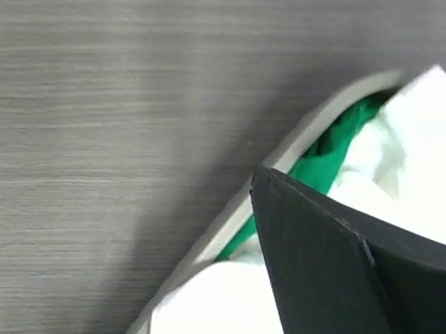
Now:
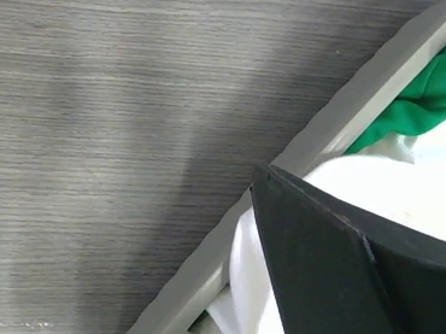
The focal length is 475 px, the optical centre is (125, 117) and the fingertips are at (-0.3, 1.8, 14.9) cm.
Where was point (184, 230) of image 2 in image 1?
[129, 300]
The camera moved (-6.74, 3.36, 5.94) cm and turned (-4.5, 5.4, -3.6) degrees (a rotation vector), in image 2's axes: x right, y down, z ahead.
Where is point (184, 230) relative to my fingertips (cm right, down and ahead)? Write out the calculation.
Same point in image 1: (129, 300)
Lens distortion: small
Corrected for the turn = (129, 300) rotated by (4.5, -5.4, 3.6) degrees = (75, 258)
Parallax in x = 75 - 184 = -109 px
Pixels from centre = 75 - 125 = -50 px
Depth = (focal length * move right - pixels from centre * move ahead) / parallax = (475 * (-6.74) - (-50) * 5.94) / (-109) = (-3201.5 - (-297)) / (-109) = -2904.5 / (-109) = 26.6 cm
Right of the camera = (x - centre x) * depth / focal length = (184 - 125) * 26.6 / 475 = 3.3 cm
Down from the camera = (y - centre y) * depth / focal length = (230 - 117) * 26.6 / 475 = 6.3 cm
Offset = (right, down, depth) - fingertips = (3.3, 6.3, 26.6) - (-0.3, 1.8, 14.9) = (3.6, 4.5, 11.7) cm
Would closing now pinch that exact spot? no
